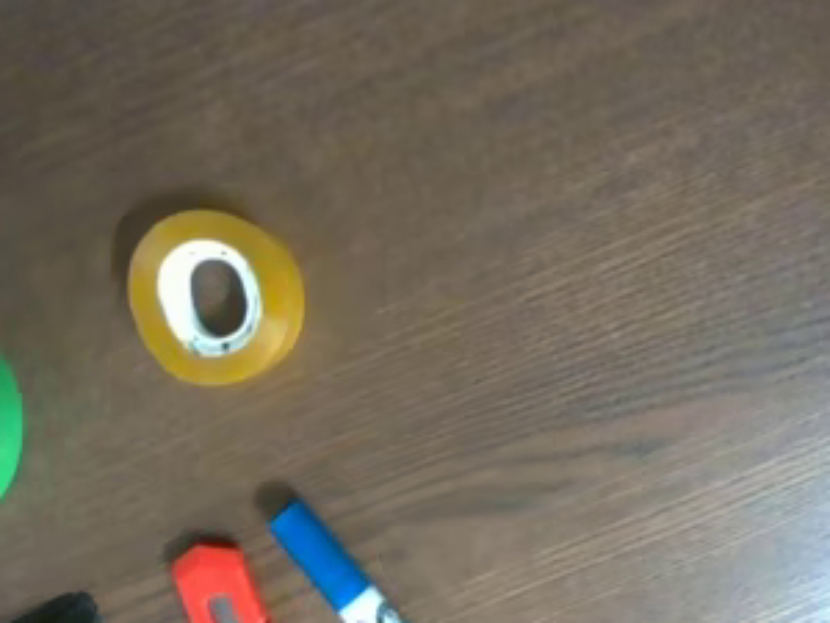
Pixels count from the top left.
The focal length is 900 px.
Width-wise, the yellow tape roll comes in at 2.2 in.
